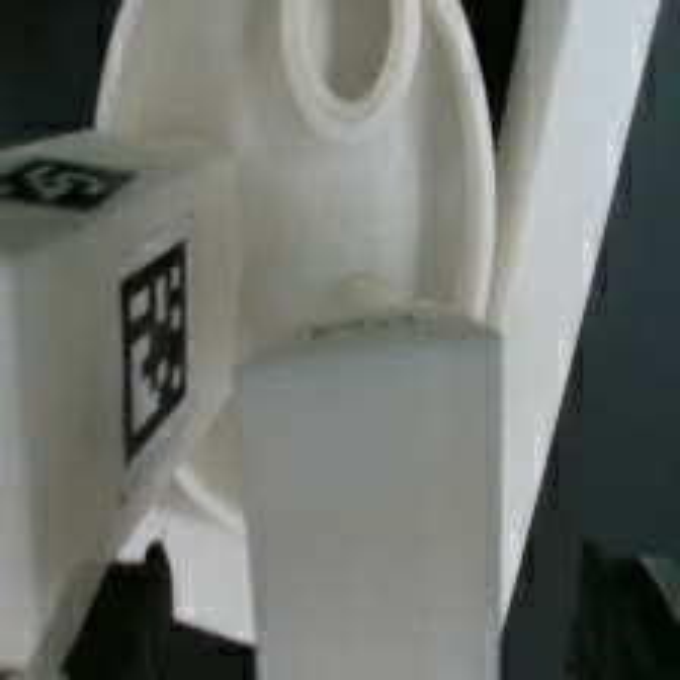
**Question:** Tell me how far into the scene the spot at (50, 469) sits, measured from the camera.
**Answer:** ~71 millimeters

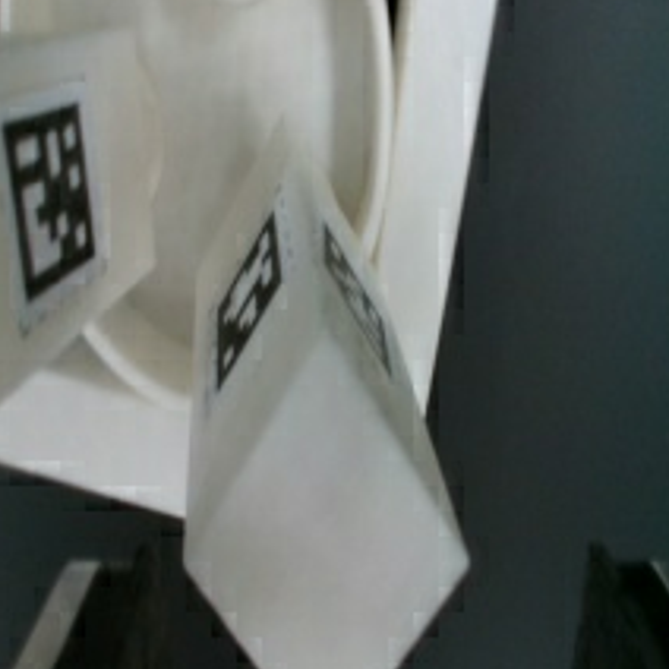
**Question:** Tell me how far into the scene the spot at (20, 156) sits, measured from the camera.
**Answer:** ~99 millimeters

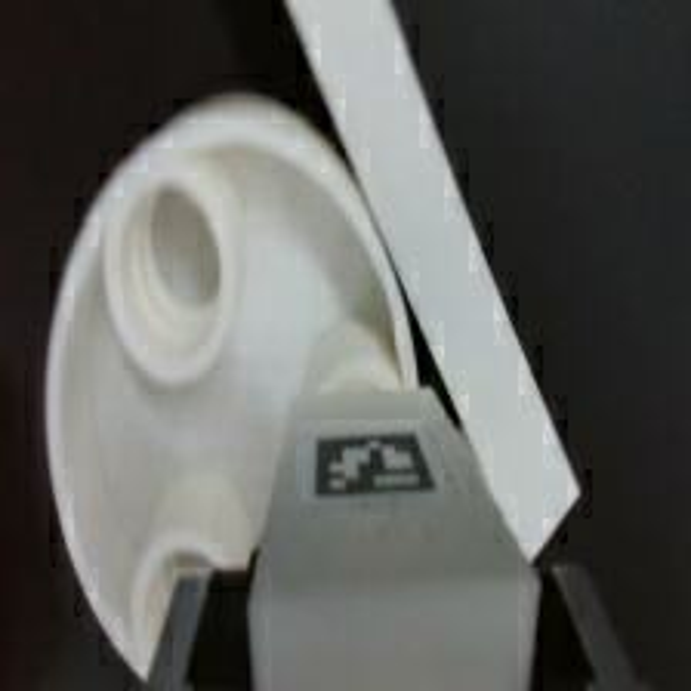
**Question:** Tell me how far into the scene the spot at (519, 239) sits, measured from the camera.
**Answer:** ~162 millimeters

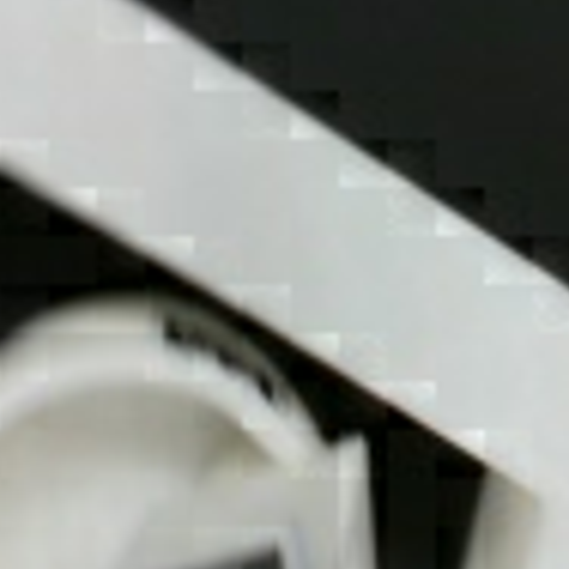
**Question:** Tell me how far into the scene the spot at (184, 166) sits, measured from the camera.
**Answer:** ~150 millimeters

